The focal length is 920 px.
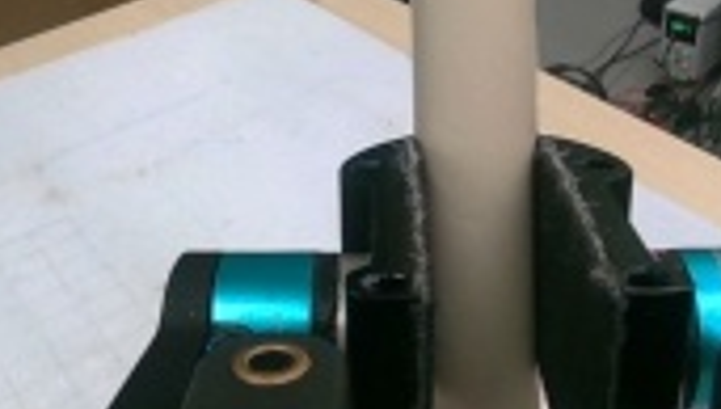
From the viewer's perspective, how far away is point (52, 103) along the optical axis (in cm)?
66.4

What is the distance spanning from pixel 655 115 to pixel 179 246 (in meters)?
1.38

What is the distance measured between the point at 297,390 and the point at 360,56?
61.6cm

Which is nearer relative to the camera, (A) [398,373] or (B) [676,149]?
(A) [398,373]

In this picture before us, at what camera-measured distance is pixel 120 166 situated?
58.6cm

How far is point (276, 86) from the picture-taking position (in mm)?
648

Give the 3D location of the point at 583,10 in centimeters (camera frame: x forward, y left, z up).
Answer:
(211.7, -52.3, 45.4)

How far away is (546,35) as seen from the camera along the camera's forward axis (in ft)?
6.73

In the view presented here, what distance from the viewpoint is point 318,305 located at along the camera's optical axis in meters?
0.08

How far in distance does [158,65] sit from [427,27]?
61.9cm

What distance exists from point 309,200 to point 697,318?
18.00 inches

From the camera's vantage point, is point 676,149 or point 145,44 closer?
point 676,149

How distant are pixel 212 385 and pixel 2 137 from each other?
0.61 meters

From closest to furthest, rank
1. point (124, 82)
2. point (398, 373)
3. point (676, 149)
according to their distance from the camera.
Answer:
point (398, 373)
point (676, 149)
point (124, 82)

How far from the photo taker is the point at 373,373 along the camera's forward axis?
0.08 metres

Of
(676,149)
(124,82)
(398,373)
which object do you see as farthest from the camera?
(124,82)

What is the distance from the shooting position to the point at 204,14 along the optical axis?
75.7cm

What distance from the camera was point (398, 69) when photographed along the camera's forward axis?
2.129 feet

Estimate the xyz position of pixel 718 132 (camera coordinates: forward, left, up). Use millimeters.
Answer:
(1627, -645, 130)

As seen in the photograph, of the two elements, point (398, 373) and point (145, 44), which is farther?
point (145, 44)

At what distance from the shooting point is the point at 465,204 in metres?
0.10

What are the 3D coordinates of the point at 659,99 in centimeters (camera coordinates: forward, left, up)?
(175.2, -58.0, 20.5)

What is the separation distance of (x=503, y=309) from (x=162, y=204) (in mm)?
463
